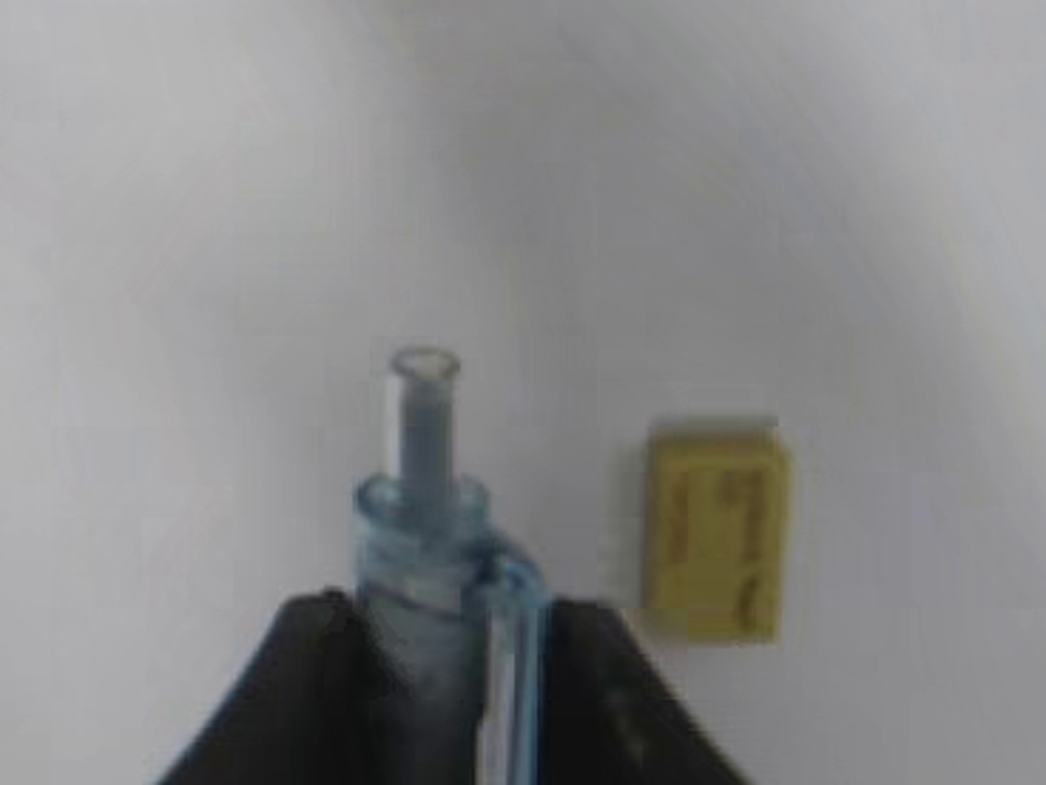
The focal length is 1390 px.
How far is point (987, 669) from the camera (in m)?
0.259
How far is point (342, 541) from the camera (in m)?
0.248
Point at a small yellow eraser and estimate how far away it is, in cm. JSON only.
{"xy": [720, 482], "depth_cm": 24.4}
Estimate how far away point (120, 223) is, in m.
0.236
